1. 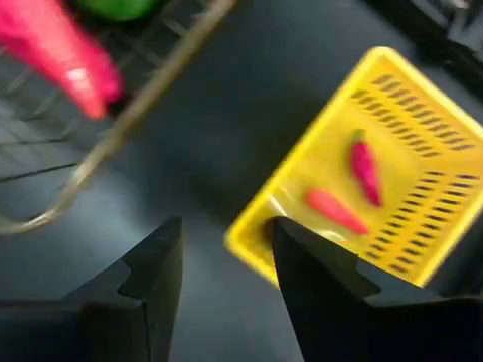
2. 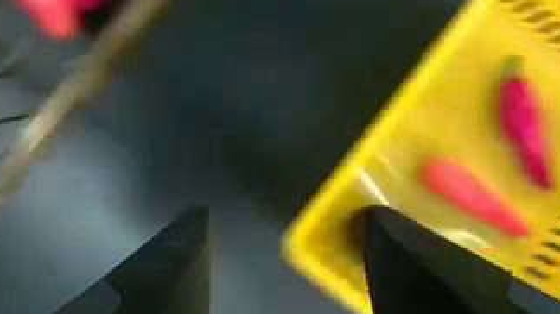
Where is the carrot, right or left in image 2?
right
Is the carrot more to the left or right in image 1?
right
